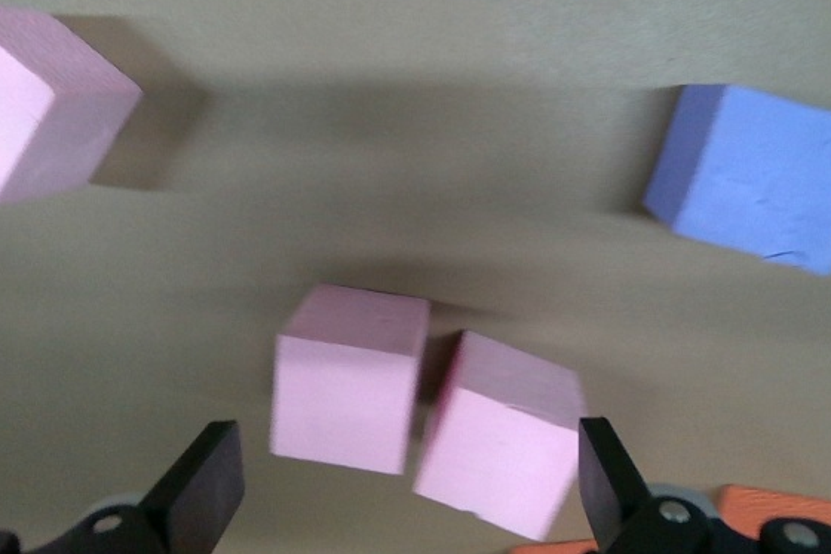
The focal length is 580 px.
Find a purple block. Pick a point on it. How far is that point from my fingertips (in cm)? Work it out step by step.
Where the fingertips would meet: pixel (410, 426), depth ≈ 16.4 cm
Purple block: pixel (764, 174), depth ≈ 21.2 cm
Forward = object depth − fingertip depth = 21.2 − 16.4 = 4.8 cm
Right of the fingertips ≈ 12.9 cm
Down from the fingertips ≈ -7.6 cm
Straight-line distance = √(forward² + right² + down²) = √(4.8² + 12.9² + (-7.6)²) = 15.7 cm
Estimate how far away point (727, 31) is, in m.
0.256
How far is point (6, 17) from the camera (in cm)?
25.1
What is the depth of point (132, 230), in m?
0.309
